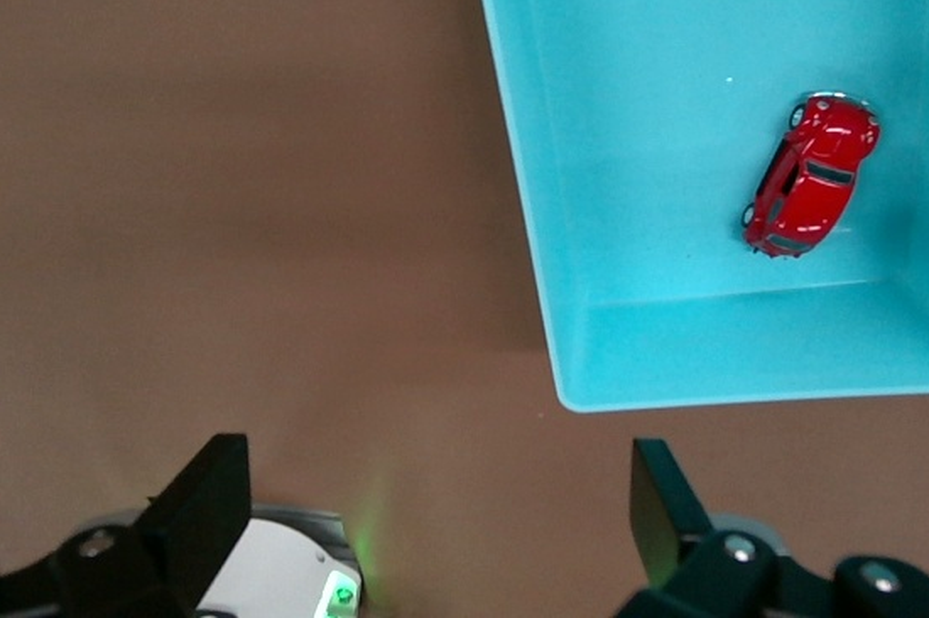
[request] Am I right that the tiny red beetle toy is wider than 0.1 meters?
a: No
b: Yes
[reply] a: No
[request] Estimate depth: the tiny red beetle toy.
a: 0.181 meters
b: 0.379 meters
[reply] b: 0.379 meters
[request] Estimate the distance between the camera and the light cyan plastic blue box.
a: 1.118 meters
b: 0.184 meters
c: 0.336 meters
d: 0.613 meters
[reply] c: 0.336 meters
[request] How far does the tiny red beetle toy extend at its longest?
a: 0.104 meters
b: 0.054 meters
[reply] a: 0.104 meters
